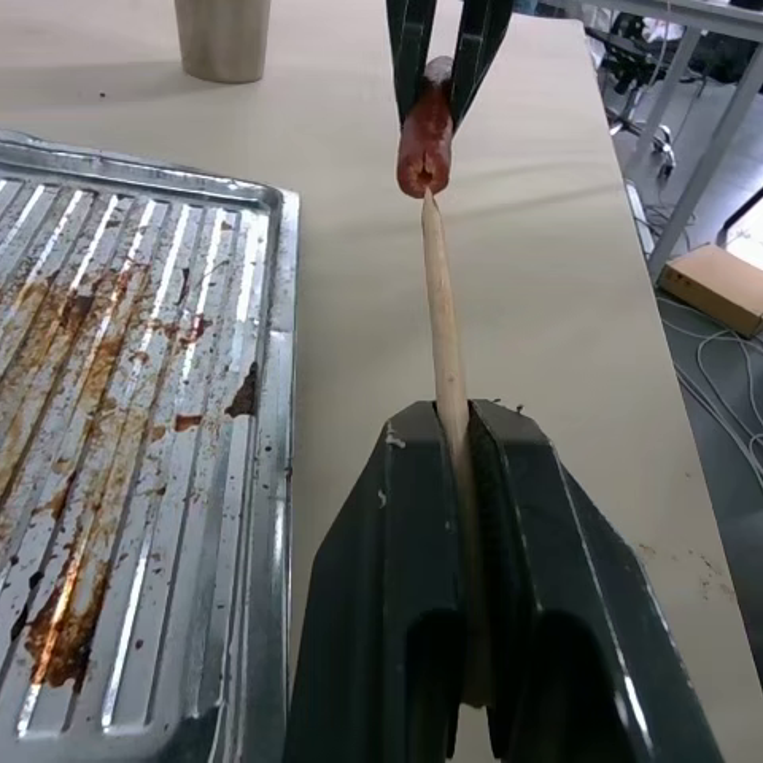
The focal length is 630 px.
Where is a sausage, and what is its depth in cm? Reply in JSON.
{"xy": [426, 135], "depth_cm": 16.6}
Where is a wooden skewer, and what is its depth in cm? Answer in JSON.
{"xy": [450, 390], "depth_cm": 10.0}
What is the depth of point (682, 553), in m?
0.167
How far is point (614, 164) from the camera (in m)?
0.377
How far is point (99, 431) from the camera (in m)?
0.158
